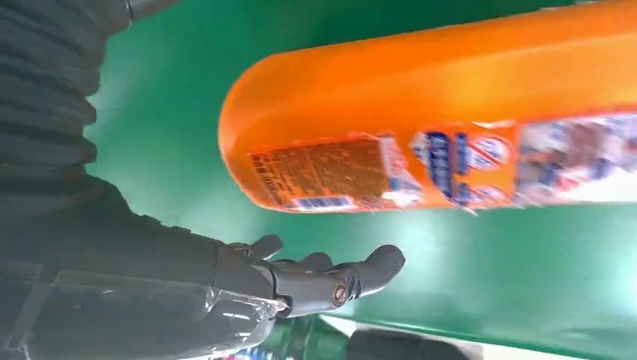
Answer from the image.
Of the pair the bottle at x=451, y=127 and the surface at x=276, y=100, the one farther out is the surface at x=276, y=100.
